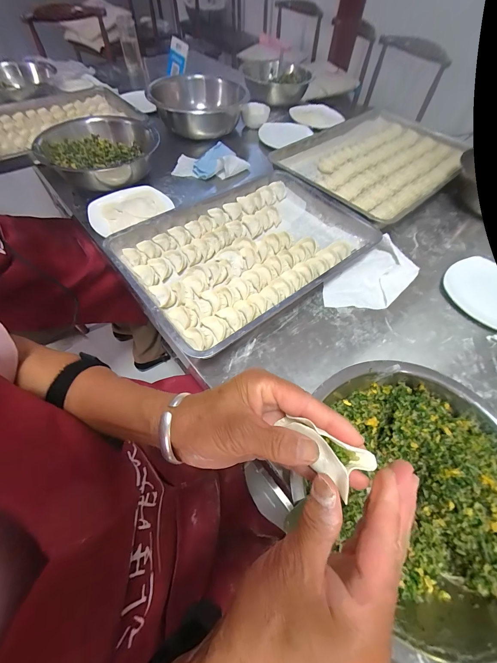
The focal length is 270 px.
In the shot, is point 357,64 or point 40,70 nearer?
point 40,70

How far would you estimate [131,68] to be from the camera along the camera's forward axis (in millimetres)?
1281

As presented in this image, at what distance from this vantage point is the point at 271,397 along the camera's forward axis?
0.676 feet

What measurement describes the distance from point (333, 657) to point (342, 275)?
1.761ft

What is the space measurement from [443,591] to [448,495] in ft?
0.367

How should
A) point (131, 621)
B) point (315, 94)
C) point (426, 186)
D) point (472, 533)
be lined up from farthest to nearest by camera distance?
point (315, 94) → point (426, 186) → point (472, 533) → point (131, 621)

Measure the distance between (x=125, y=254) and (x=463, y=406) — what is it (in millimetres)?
646

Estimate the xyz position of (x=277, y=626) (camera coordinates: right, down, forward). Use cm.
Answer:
(1.5, 15.3, 14.0)

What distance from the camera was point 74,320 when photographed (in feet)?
2.171

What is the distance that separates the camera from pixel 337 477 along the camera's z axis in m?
0.178

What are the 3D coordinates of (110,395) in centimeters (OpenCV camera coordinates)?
(-12.1, 5.6, 23.6)

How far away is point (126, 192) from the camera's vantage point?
0.698m

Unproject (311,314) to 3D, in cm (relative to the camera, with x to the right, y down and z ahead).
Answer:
(12.2, -3.4, 52.2)

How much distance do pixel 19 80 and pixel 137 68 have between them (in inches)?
21.24

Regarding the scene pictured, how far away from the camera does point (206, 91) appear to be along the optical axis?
2.965ft

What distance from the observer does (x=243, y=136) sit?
0.996m

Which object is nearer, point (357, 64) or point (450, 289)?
point (450, 289)

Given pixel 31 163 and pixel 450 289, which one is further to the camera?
pixel 31 163

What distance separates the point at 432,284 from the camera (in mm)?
568

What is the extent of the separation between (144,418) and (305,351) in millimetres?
318

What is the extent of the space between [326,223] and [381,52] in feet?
4.532

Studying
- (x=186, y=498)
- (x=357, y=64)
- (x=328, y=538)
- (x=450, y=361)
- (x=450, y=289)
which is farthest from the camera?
(x=357, y=64)

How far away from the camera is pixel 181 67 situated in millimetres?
937
